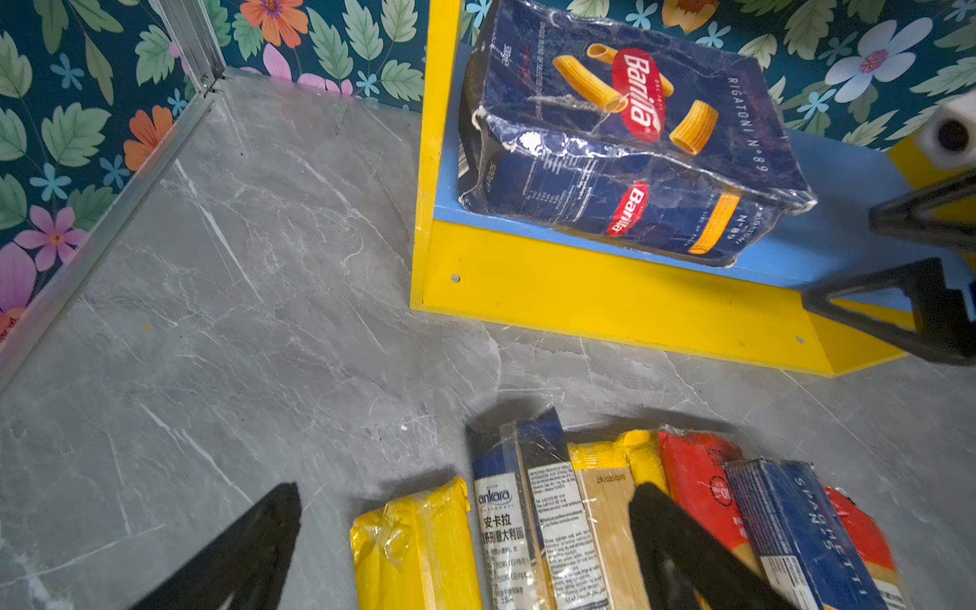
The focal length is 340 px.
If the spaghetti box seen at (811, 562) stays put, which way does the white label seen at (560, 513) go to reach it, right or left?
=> Right
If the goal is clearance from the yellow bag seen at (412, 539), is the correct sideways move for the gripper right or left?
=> Right
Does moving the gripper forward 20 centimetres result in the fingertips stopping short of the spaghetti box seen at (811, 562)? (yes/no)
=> No
